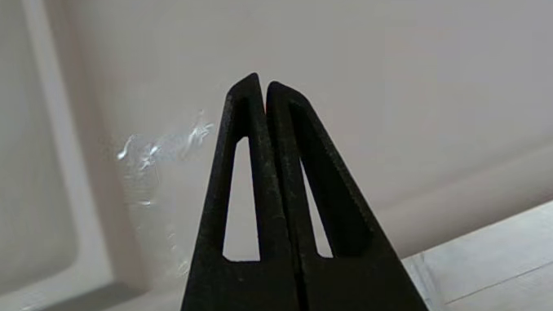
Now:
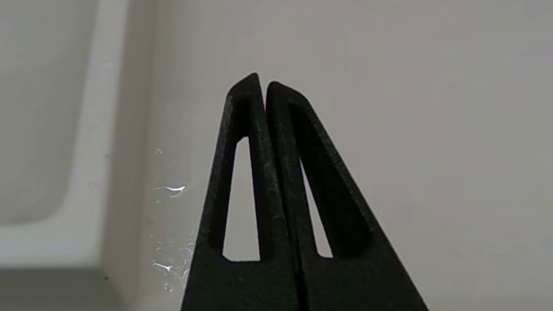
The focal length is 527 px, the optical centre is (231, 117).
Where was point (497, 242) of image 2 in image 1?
[369, 158]
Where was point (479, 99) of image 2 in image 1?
[339, 54]
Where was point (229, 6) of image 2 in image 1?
[140, 41]
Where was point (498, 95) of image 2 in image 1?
[352, 45]
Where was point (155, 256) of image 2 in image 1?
[149, 248]
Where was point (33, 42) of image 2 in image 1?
[5, 115]
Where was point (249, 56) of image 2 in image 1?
[167, 78]
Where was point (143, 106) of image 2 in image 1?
[104, 149]
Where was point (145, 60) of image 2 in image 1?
[93, 115]
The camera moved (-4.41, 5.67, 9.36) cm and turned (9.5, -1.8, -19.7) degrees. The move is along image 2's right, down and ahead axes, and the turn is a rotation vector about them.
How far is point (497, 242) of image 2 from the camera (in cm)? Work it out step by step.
Same point in image 1: (369, 158)
Lens distortion: small
With the camera's turn undone = (369, 158) rotated by (-9.5, 1.8, 19.7) degrees = (353, 297)
Parallax in x = 353 − 497 = -144 px
Pixels from centre = 353 − 231 = 122 px
Depth = (focal length × move right − pixels from centre × move ahead) / parallax = (527 × (-4.41) − 122 × 9.36) / (-144) = (-2324.07 − 1141.92) / (-144) = -3465.99 / (-144) = 24.1 cm
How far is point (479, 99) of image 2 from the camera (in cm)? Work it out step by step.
Same point in image 1: (339, 54)
Lens distortion: small
With the camera's turn undone = (339, 54) rotated by (-9.5, 1.8, 19.7) degrees = (356, 183)
Parallax in x = 356 − 479 = -123 px
Pixels from centre = 356 − 231 = 125 px
Depth = (focal length × move right − pixels from centre × move ahead) / parallax = (527 × (-4.41) − 125 × 9.36) / (-123) = (-2324.07 − 1170) / (-123) = -3494.07 / (-123) = 28.4 cm
